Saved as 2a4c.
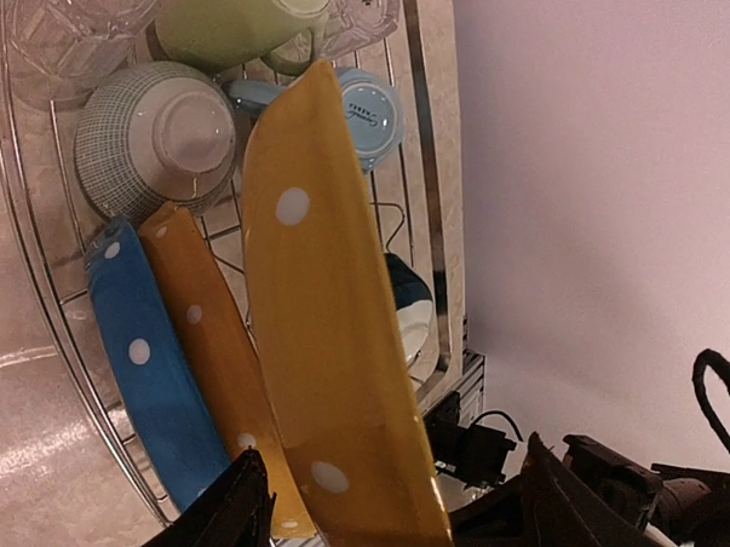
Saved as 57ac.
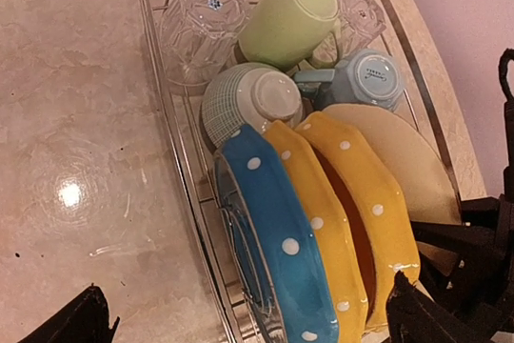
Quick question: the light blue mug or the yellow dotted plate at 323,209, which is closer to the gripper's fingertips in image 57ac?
the yellow dotted plate
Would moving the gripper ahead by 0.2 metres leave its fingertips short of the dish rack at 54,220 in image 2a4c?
no
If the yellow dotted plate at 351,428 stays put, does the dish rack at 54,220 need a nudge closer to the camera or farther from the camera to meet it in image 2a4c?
closer
